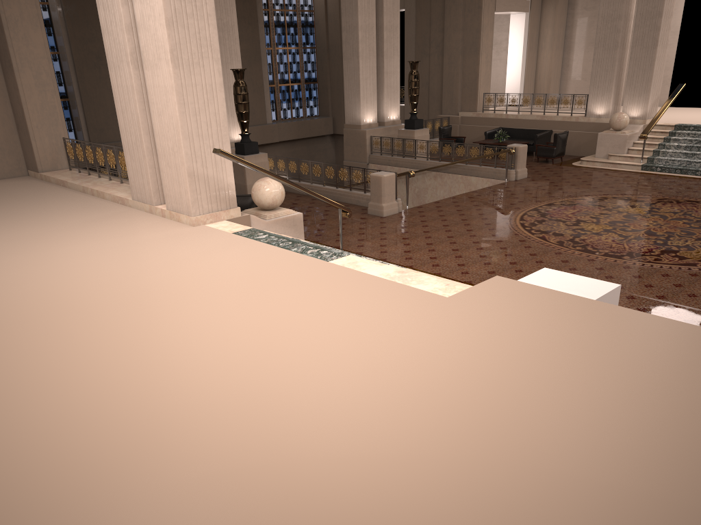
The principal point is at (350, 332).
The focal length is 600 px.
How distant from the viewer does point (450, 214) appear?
12058 mm

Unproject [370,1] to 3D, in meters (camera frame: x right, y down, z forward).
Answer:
(0.55, -9.33, 16.99)

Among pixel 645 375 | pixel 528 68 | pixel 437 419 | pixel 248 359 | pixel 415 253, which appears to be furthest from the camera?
pixel 528 68

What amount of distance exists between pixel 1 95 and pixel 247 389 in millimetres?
10830

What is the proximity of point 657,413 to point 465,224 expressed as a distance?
820 cm

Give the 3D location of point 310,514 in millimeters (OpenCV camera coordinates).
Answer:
(-187, 854, 2814)

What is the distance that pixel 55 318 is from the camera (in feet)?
16.9

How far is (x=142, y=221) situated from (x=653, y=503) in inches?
287

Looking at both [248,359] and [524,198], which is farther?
[524,198]

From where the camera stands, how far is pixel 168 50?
7.04m

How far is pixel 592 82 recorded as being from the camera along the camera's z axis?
1738 centimetres

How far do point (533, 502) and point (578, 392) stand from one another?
1.13 m

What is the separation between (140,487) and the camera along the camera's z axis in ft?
9.97

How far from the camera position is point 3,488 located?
3068 mm

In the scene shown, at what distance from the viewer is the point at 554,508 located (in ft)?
9.17

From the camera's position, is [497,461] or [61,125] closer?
[497,461]

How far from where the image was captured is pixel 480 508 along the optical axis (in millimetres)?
2809

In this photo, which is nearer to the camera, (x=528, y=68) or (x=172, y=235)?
(x=172, y=235)

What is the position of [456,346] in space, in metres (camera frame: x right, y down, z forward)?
(0.77, 0.11, 4.38)

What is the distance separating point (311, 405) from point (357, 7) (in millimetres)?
16183

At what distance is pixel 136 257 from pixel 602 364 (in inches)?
196

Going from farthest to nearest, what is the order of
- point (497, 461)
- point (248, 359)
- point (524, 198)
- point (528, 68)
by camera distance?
point (528, 68), point (524, 198), point (248, 359), point (497, 461)

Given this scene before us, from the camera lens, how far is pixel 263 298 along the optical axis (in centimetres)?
541
